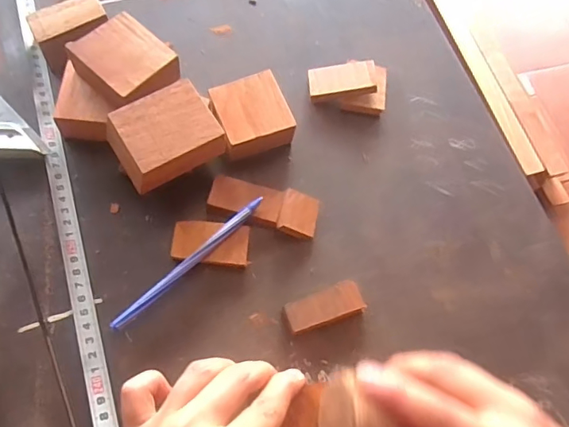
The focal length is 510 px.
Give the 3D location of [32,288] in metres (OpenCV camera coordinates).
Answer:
(-0.179, 0.053, 0.342)

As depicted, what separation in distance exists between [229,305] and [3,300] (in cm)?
15.8

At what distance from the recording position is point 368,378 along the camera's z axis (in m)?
0.276

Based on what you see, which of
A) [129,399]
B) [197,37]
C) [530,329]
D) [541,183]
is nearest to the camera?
[129,399]

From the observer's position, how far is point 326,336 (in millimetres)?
358

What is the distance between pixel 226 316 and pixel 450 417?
157 mm

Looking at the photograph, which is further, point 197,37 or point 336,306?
point 197,37

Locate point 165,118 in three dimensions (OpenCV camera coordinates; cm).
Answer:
(-8.3, -6.6, 34.5)

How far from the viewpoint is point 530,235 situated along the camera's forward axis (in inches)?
15.91

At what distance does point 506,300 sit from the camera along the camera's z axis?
38.7 cm

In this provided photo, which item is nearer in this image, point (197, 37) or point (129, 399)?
point (129, 399)

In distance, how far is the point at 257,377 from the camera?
0.972 ft

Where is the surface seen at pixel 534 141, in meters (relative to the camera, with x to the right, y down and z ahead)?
(0.644, -0.188, 1.386)

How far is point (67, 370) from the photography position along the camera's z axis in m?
0.324

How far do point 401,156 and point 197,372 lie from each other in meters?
0.241

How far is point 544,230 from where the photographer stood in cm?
40.6

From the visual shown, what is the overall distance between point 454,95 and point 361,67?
0.290ft

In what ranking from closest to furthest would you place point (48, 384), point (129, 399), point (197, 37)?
point (129, 399) → point (48, 384) → point (197, 37)

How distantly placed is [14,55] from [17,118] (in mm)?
71

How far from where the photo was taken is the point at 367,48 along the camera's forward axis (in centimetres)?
46.1

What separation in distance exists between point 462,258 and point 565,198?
1.163 metres

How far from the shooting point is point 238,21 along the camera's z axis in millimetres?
457
